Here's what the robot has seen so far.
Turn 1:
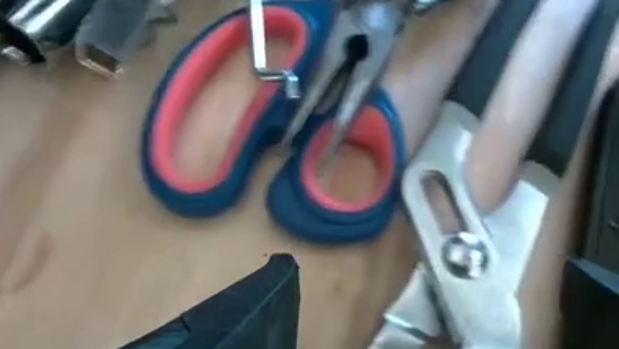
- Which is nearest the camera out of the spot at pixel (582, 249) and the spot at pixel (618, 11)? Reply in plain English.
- It's the spot at pixel (582, 249).
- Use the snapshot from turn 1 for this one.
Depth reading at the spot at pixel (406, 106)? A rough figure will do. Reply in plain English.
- About 17 centimetres.
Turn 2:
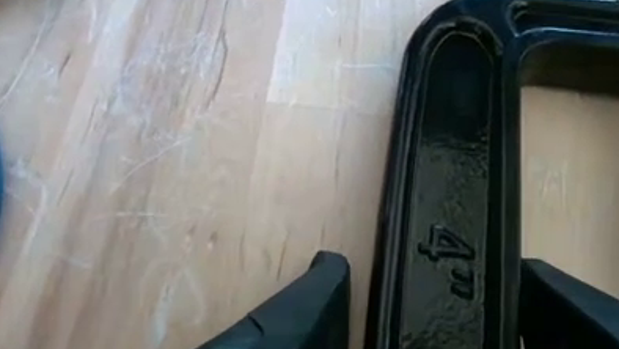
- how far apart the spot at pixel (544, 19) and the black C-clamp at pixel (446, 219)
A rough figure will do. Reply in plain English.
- It comes to 5 centimetres.
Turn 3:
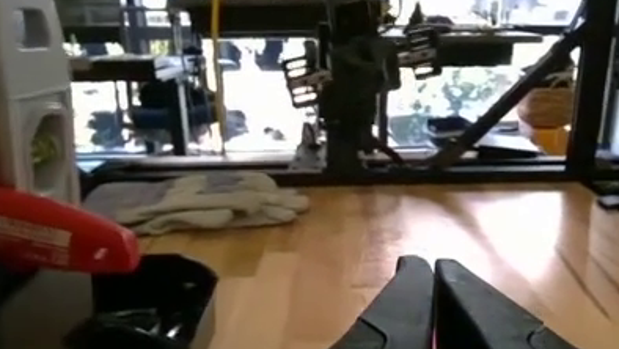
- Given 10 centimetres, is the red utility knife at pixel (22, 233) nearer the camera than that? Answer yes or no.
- no
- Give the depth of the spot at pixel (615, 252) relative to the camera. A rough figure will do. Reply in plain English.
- About 51 centimetres from the camera.
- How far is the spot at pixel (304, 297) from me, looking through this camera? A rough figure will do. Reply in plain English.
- I'd say 47 centimetres.
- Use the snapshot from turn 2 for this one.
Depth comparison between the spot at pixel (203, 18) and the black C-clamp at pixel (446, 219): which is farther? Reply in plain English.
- The spot at pixel (203, 18) is the farther one.
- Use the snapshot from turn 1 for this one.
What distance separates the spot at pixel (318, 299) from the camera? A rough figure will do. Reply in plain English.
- Estimated at 14 centimetres.
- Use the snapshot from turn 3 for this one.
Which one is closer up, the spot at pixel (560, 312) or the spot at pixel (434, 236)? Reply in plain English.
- That's the spot at pixel (560, 312).
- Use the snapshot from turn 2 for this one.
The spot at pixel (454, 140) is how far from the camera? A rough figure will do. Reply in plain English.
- The depth is 8 centimetres.
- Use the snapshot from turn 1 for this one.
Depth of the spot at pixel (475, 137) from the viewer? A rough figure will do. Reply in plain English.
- Close to 16 centimetres.
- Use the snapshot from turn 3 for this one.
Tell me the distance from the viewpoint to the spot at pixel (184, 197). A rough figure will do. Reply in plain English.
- About 66 centimetres.
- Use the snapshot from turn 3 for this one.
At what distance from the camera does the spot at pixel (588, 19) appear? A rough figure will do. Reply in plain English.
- Depth: 66 centimetres.
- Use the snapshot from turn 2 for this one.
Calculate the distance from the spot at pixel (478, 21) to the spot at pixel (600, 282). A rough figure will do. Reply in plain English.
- Just about 5 centimetres.
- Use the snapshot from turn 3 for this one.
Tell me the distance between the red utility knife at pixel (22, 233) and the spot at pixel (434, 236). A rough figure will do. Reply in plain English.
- That's roughly 46 centimetres.
